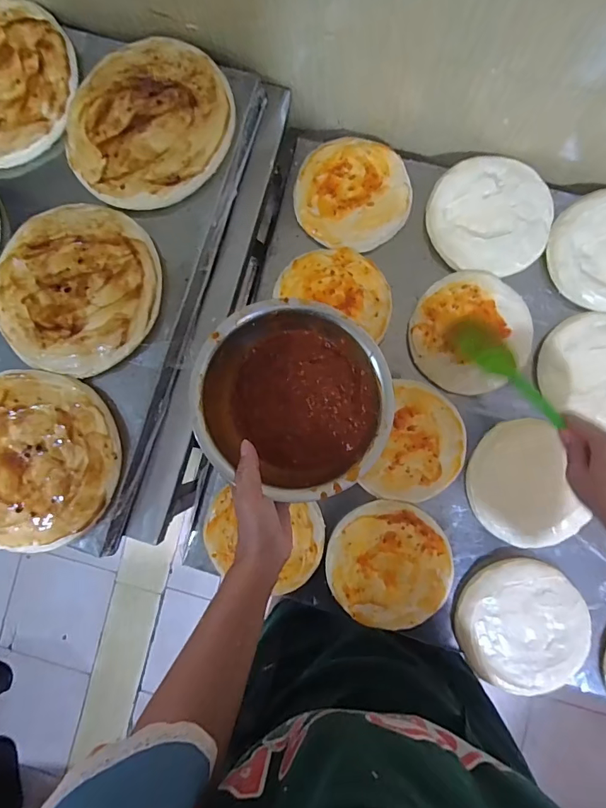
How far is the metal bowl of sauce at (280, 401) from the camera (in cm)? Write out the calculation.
Edge pixels: (190, 402), (395, 402)
Real size ≈ 20.7 cm
Size in the image = 395 − 190 = 205 px
Focal length ≈ 440 px
Depth = focal length × real size ÷ size in the image = 440 × 20.7 ÷ 205 = 44.4 cm
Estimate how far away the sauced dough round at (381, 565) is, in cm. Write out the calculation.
Edge pixels: (389, 500), (389, 630)
Real size ≈ 15.9 cm
Size in the image = 630 − 500 = 130 px
Depth = focal length × real size ÷ size in the image = 440 × 15.9 ÷ 130 = 53.8 cm
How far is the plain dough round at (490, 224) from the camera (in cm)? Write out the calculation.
Edge pixels: (424, 217), (554, 217)
Real size ≈ 16.5 cm
Size in the image = 554 − 424 = 130 px
Depth = focal length × real size ÷ size in the image = 440 × 16.5 ÷ 130 = 55.8 cm
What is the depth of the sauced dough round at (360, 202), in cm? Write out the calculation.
Edge pixels: (293, 195), (412, 195)
Real size ≈ 15.5 cm
Size in the image = 412 − 293 = 119 px
Depth = focal length × real size ÷ size in the image = 440 × 15.5 ÷ 119 = 57.3 cm
